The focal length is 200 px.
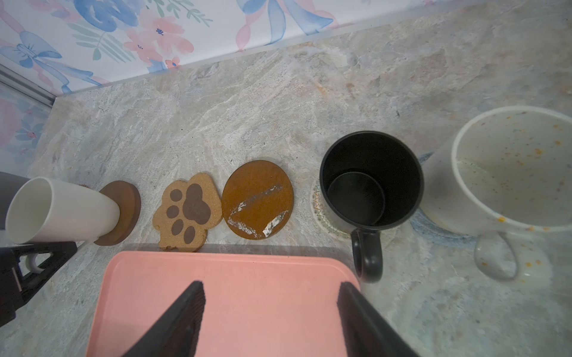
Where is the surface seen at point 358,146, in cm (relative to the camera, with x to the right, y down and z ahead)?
(8.8, -3.1, 20.6)

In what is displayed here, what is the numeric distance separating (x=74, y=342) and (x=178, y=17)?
1.773 ft

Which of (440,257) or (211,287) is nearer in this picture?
(440,257)

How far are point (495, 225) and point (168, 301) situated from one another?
381 millimetres

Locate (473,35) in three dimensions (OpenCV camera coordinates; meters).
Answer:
(0.296, -0.197, 0.295)

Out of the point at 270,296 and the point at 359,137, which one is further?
the point at 270,296

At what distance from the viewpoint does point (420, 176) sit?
6.40 inches

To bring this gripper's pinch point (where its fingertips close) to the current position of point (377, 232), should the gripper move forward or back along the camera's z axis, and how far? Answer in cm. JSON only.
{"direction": "forward", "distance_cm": 7.9}

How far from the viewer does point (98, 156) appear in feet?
1.444

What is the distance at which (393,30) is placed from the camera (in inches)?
13.15

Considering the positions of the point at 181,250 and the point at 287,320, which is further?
the point at 181,250

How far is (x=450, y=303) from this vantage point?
8.41 inches

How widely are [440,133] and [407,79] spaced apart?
0.299 feet

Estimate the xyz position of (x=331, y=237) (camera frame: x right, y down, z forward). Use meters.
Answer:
(0.077, 0.073, 0.266)

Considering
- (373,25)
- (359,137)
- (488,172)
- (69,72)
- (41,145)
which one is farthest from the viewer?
(41,145)

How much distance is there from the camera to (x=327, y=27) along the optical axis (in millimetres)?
370

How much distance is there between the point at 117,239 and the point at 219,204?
0.194m

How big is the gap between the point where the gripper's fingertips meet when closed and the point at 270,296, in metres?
0.192

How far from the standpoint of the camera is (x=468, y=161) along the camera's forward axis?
0.232 m

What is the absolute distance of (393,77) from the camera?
309 millimetres

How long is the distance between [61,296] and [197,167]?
31.9 cm

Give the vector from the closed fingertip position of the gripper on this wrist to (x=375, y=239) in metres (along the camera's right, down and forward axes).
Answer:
(0.088, -0.002, 0.077)

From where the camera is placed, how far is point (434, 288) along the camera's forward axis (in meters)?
0.221

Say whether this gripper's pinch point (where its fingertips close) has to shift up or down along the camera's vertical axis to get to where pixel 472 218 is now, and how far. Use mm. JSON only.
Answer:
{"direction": "up", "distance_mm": 20}

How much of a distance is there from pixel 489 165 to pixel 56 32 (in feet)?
2.421

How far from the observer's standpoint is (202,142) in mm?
378

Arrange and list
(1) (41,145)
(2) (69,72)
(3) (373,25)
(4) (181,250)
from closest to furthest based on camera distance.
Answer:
(4) (181,250), (3) (373,25), (2) (69,72), (1) (41,145)
